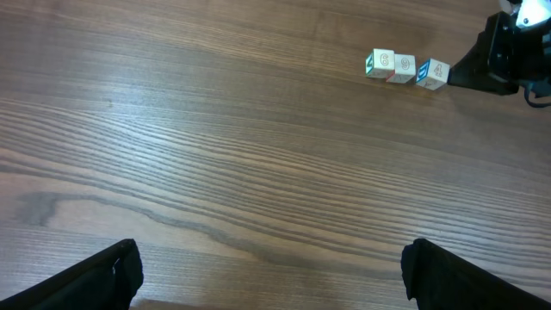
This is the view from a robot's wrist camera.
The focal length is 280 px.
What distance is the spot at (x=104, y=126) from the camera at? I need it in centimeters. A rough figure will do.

37 centimeters

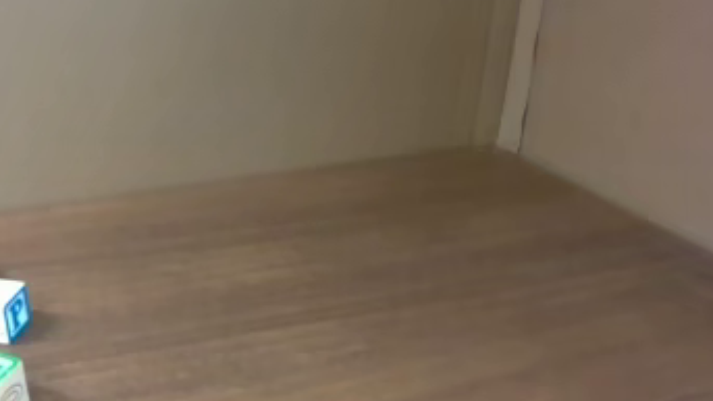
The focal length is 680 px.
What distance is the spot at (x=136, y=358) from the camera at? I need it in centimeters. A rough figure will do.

39 centimeters

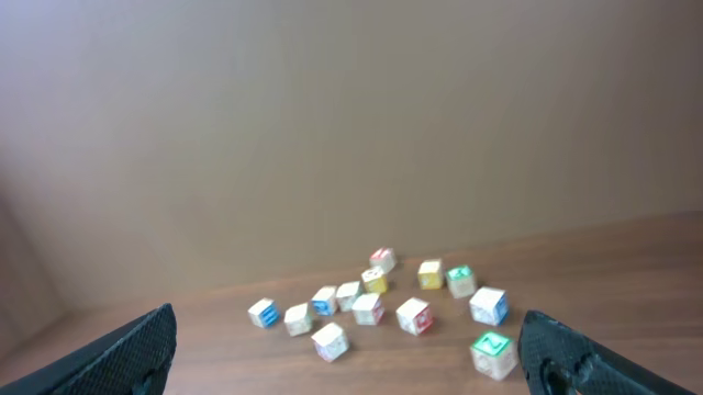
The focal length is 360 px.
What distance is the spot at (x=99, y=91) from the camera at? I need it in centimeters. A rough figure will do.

68 centimeters

